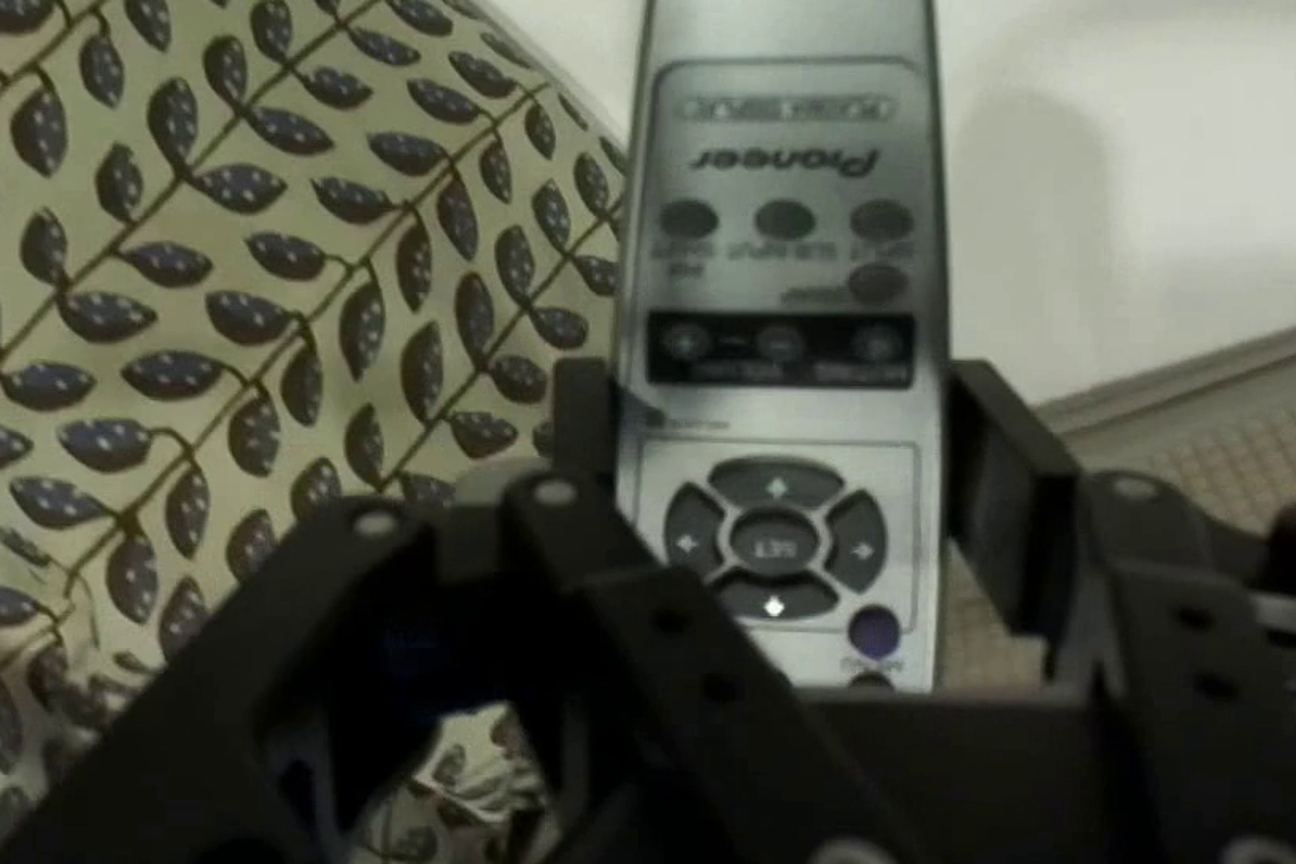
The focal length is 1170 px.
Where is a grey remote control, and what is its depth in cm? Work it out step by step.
Pixel: (782, 401)
Edge pixels: (621, 264), (946, 274)
Apparent size = √((946 - 621)² + (274 - 264)²) = 325 px
Physical size ≈ 4.2 cm
Distance from the camera = focal length · physical size / apparent size = 1170 · 4.2 / 325 = 15.1 cm
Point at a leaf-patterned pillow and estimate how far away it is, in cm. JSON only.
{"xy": [84, 132], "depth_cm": 27.1}
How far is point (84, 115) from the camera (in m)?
0.272
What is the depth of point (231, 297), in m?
0.275
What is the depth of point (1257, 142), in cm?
32.1
